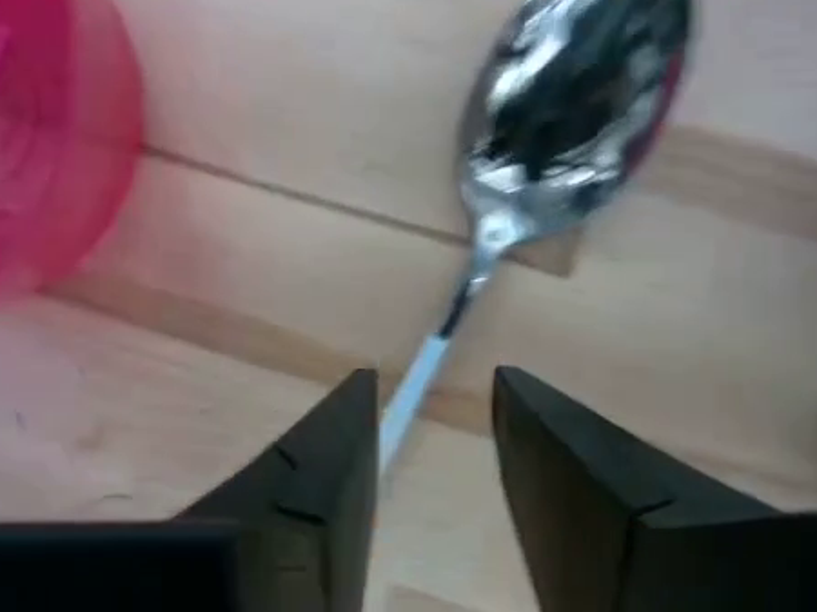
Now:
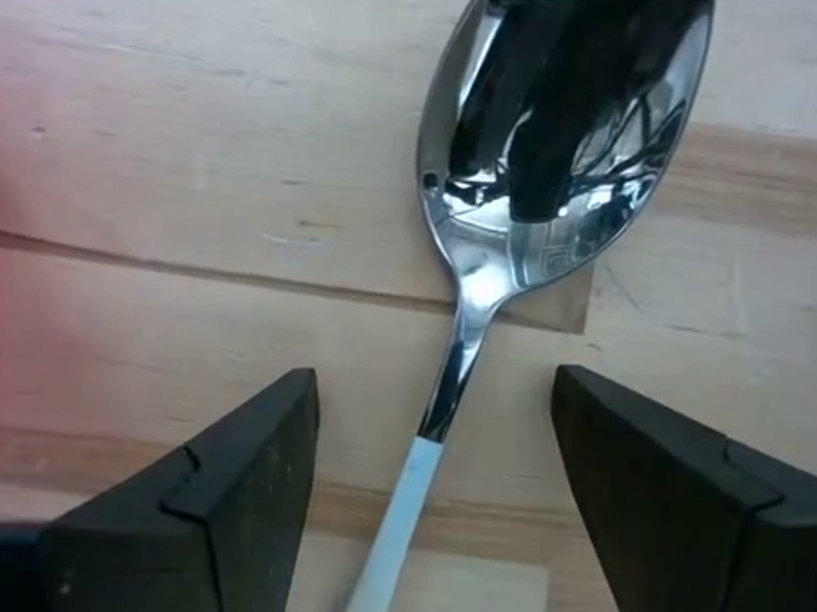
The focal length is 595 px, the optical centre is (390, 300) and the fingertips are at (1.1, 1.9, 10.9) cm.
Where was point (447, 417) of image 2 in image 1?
[457, 324]
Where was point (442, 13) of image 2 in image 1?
[497, 14]
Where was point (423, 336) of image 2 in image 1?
[447, 262]
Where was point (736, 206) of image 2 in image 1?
[706, 194]
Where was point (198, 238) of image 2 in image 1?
[294, 168]
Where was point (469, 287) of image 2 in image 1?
[484, 231]
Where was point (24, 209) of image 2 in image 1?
[171, 132]
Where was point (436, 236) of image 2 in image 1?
[464, 189]
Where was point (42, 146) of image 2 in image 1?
[190, 86]
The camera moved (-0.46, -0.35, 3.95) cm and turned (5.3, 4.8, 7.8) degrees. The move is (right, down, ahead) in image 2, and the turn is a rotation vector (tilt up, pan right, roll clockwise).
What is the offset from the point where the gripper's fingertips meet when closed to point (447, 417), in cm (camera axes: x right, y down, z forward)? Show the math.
In image 1: (457, 324)
Lens distortion: small
With the camera's turn undone = (457, 324) rotated by (-5.3, -4.8, -7.8) degrees = (414, 373)
Parallax in y = 373 - 417 = -44 px
Pixels from centre = 373 - 300 = 73 px
Depth = (focal length · move down - pixels from centre · move ahead) / parallax = (595 · (-0.35) - 73 · 3.95) / (-44) = (-208.25 - 288.35) / (-44) = -496.6 / (-44) = 11.3 cm
Right of the camera = (x - centre x) · depth / focal length = (447 - 390) · 11.3 / 595 = 1.1 cm
Down from the camera = (y - centre y) · depth / focal length = (417 - 300) · 11.3 / 595 = 2.2 cm
From the fingertips = (right, down, depth) - fingertips = (1.1, 2.2, 11.3) - (1.1, 1.9, 10.9) = (0.0, 0.3, 0.4) cm
Between the fingers? yes
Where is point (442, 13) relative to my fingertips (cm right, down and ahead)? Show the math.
In image 1: (497, 14)
Lens distortion: small
With the camera's turn undone = (497, 14) rotated by (-5.3, -4.8, -7.8) degrees = (409, 73)
Parallax in y = 73 - 13 = 60 px
Pixels from centre = 73 - 300 = -227 px
Depth = (focal length · move down - pixels from centre · move ahead) / parallax = (595 · (-0.35) - (-227) · 3.95) / 60 = (-208.25 - (-896.65)) / 60 = 688.4 / 60 = 11.5 cm
Right of the camera = (x - centre x) · depth / focal length = (442 - 390) · 11.5 / 595 = 1.0 cm
Down from the camera = (y - centre y) · depth / focal length = (13 - 300) · 11.5 / 595 = -5.5 cm
From the fingertips = (right, down, depth) - fingertips = (1.0, -5.5, 11.5) - (1.1, 1.9, 10.9) = (-0.1, -7.4, 0.6) cm
Between the fingers? no
